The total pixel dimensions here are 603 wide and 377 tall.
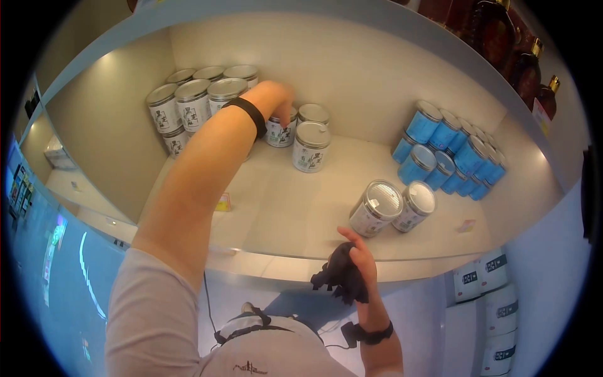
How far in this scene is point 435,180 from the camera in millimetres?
464

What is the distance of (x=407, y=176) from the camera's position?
0.474 meters

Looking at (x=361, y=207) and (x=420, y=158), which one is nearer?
(x=361, y=207)

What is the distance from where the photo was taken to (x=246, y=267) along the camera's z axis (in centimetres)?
64.5

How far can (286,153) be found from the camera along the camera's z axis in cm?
49.8

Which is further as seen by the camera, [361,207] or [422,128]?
[422,128]

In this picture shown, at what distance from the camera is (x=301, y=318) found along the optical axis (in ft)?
4.304

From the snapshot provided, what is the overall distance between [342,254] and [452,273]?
199.9 centimetres

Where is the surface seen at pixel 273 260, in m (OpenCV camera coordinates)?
(-0.107, 0.244, 0.692)

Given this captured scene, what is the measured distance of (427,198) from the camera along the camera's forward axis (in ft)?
1.159

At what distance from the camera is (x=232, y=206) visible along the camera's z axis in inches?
16.00

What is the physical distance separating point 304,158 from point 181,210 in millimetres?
318

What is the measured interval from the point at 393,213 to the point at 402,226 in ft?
0.319

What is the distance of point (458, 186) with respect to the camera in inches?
18.47

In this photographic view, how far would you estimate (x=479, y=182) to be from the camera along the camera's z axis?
1.437 ft

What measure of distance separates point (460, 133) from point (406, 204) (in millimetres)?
327

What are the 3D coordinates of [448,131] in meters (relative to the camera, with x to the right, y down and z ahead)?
(0.414, -0.182, 0.406)

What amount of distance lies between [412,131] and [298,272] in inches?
24.64

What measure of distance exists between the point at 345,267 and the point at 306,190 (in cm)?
21.0

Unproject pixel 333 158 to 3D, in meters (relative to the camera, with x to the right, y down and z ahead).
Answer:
(0.085, -0.100, 0.508)
